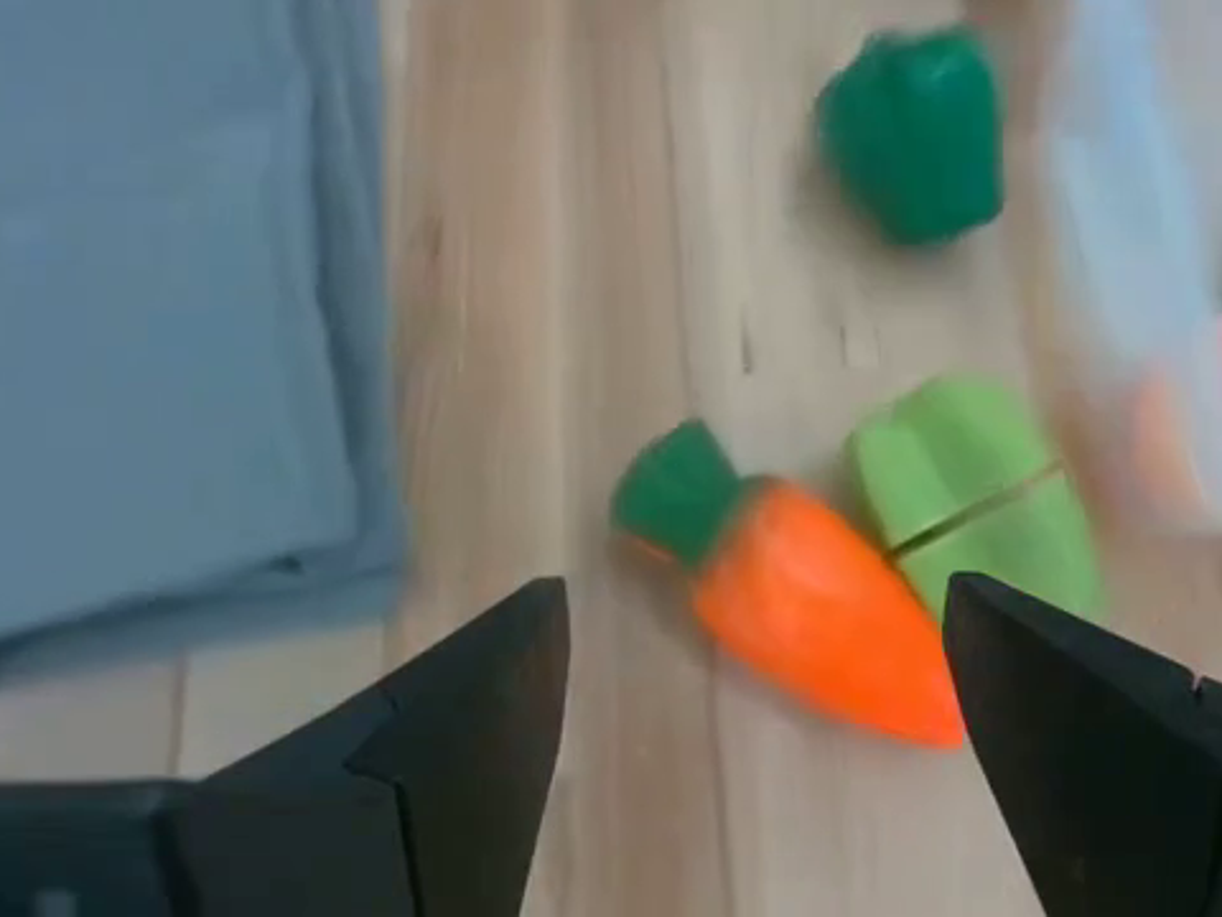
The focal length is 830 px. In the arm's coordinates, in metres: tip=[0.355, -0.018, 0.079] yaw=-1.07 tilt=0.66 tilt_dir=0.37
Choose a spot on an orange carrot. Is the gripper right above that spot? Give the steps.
Orange carrot: pixel (810, 604)
Spot straight below the gripper: (683, 651)
Gap right in the picture ≈ 0.024 m
Gap up in the picture ≈ 0.008 m
Picture right, in the arm's axes = (cos(yaw), sin(yaw)) = (cos(-1.07), sin(-1.07)) = (0.480, -0.877)
Picture up, in the arm's axes = (-sin(yaw), cos(yaw)) = (0.877, 0.480)
Move = gap right × picture right + gap up × picture up = 0.024 × (0.480, -0.877) + 0.008 × (0.877, 0.480) = (0.019, -0.017) m
Goal = tip + move = (0.355, -0.018) + (0.019, -0.017) = (0.374, -0.035) m
Distance to move = √(0.019² + (-0.017)²) = 0.025 m
Lined up (within 0.02 m)? 0.025 ≥ 0.02, so no
